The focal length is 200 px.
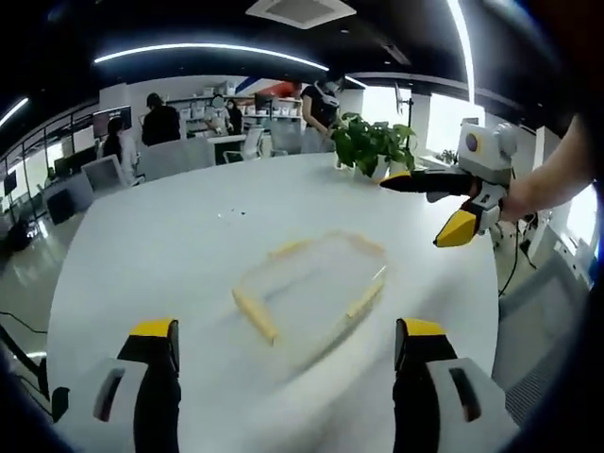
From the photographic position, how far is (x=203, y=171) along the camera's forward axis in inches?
33.81

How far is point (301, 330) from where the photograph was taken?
212mm

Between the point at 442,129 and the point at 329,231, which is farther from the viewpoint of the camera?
the point at 442,129

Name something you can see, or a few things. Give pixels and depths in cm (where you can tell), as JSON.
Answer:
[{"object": "potted plant", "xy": [370, 142], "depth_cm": 66.4}, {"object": "mesh chair", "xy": [552, 283]}, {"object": "clear plastic container", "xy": [307, 288]}, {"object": "white round table", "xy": [142, 255], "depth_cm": 30.4}]

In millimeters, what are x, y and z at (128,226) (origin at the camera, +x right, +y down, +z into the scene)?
(-447, -6, 391)

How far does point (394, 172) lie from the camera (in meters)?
0.721

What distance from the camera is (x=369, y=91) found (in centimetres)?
415.7

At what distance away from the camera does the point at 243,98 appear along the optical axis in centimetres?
375.9

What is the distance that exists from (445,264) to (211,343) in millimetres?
429

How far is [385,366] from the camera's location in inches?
6.52

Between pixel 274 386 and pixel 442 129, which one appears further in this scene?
pixel 442 129

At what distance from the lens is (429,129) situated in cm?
345.8

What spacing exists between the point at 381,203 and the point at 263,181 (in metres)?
0.414

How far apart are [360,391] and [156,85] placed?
5083mm

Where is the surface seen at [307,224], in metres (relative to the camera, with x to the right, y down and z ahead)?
(0.022, -0.011, 0.436)

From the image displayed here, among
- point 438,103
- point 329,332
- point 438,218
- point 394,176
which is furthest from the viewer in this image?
point 438,103

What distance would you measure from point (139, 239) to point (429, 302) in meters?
0.579

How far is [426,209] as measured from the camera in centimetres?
57.3
